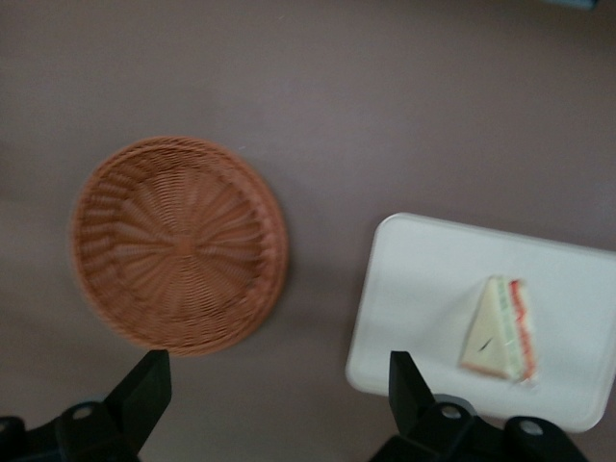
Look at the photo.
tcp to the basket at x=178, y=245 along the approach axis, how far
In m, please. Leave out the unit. 0.372
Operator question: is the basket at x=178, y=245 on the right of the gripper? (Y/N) N
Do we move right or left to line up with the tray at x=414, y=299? right
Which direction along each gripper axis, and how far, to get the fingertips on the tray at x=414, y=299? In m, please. right: 0.163, down: 0.101, forward: 0.360
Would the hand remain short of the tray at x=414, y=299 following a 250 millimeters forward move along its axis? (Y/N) Y
